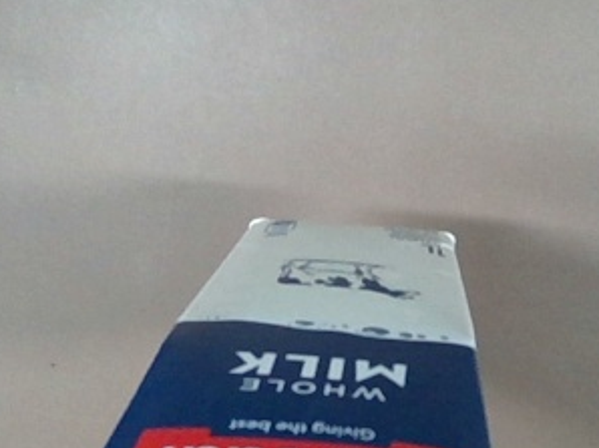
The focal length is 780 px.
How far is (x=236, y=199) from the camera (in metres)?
0.426

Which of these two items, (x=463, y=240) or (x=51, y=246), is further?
(x=51, y=246)

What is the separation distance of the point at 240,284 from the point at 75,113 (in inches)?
10.17

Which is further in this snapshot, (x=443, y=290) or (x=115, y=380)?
(x=115, y=380)

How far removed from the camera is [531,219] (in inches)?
15.93

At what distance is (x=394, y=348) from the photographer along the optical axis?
0.565ft

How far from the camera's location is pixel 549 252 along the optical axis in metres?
0.406

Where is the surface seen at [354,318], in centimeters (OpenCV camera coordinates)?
(1.3, 2.3, 18.6)

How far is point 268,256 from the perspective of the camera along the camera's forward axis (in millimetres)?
231

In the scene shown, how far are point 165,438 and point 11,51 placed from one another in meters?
0.346

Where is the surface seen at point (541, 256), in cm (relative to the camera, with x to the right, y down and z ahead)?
(12.8, 1.7, 40.7)

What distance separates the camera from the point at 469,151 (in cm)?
40.4

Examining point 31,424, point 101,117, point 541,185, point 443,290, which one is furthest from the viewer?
point 31,424

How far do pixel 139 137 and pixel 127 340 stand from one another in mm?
115

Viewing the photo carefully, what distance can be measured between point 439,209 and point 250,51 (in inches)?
4.99

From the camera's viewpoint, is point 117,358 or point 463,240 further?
point 117,358

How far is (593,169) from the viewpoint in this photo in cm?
39.6

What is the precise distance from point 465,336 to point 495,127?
9.41 inches

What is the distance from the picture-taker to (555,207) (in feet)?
1.318

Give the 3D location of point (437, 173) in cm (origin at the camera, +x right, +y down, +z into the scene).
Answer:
(7.2, -2.6, 40.8)

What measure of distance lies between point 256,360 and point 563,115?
0.284 m

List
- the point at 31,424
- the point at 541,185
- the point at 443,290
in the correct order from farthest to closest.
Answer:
the point at 31,424
the point at 541,185
the point at 443,290

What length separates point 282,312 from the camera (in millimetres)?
188
